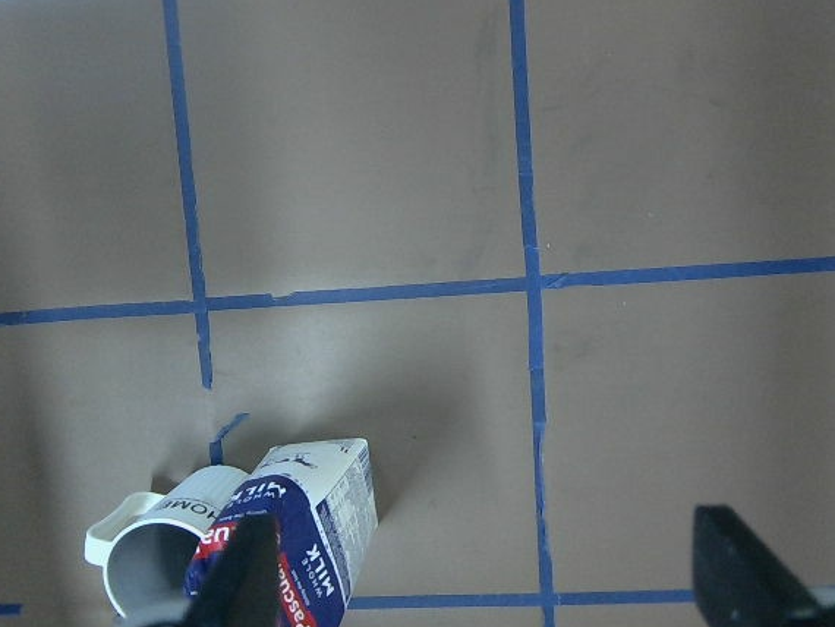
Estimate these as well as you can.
**How far off is the cup from the fingertips in each gripper direction?**
21.2 cm left / 16.0 cm down / 29.3 cm forward.

